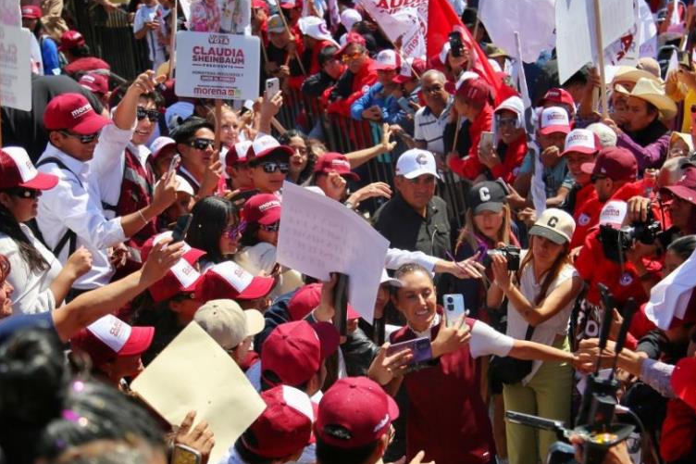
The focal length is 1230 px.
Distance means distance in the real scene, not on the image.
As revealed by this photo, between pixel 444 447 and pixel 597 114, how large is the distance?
4.21 m

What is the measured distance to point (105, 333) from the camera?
14.3 feet

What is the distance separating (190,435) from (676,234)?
3.07 meters

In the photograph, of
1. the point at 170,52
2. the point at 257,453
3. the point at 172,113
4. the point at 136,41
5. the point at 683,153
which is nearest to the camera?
the point at 257,453

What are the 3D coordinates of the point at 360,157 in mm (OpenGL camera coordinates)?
(97, 570, -9488)

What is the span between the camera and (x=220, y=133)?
7.88m

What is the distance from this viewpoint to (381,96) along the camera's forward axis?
11.7 meters

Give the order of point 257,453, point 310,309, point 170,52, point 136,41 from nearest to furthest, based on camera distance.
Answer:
point 257,453, point 310,309, point 170,52, point 136,41

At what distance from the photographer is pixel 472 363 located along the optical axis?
5677 millimetres

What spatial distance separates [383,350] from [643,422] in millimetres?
1272

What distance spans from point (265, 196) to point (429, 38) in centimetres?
463

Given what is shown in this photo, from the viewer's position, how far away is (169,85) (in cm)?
1236

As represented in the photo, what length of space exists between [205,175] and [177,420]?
3577mm

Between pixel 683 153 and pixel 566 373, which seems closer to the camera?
pixel 566 373

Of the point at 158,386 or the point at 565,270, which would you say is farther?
the point at 565,270

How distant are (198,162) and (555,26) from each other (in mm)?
3035

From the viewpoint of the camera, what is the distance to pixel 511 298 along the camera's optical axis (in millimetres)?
5998

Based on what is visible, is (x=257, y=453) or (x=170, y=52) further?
(x=170, y=52)

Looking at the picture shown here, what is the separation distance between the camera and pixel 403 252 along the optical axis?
6.83m

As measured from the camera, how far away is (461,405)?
5.55 m

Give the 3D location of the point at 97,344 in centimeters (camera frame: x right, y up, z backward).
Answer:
(-89, -40, -436)

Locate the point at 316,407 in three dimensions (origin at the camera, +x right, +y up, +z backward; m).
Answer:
(-0.11, -0.62, -4.31)

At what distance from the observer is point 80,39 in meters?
15.4
